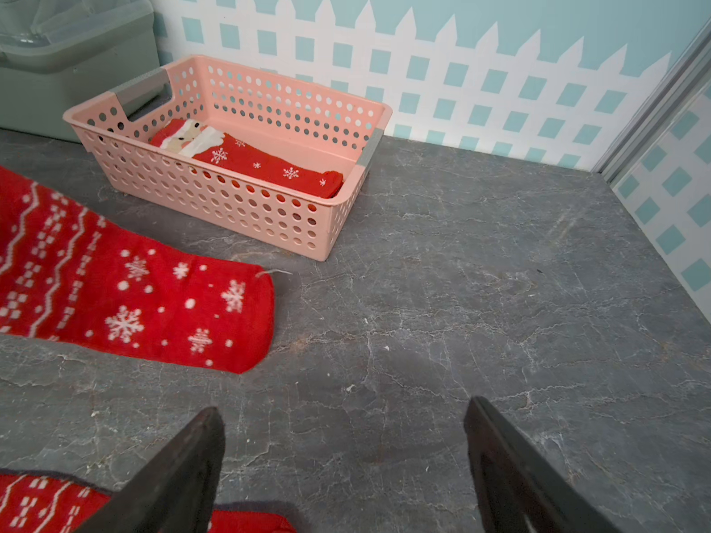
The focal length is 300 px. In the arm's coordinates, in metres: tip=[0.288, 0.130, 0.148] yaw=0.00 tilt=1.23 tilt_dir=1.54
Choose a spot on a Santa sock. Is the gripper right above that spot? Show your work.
Santa sock: at (157, 309)
Where the gripper would land: (321, 502)
Gap right in the picture ≈ -0.144 m
Gap up in the picture ≈ 0.115 m
Picture right, in the arm's axes = (cos(yaw), sin(yaw)) = (cos(0.00), sin(0.00)) = (1.000, 0.000)
Picture up, in the arm's axes = (-sin(yaw), cos(yaw)) = (0.000, 1.000)
Move = gap right * picture right + gap up * picture up = -0.144 * (1.000, 0.000) + 0.115 * (0.000, 1.000) = (-0.144, 0.115) m
Target = tip + move = (0.288, 0.130) + (-0.144, 0.115) = (0.144, 0.245) m
Length of the move = sqrt((-0.144)^2 + 0.115^2) = 0.184 m
Lined up (within 0.02 m)? 0.184 >= 0.02, so no
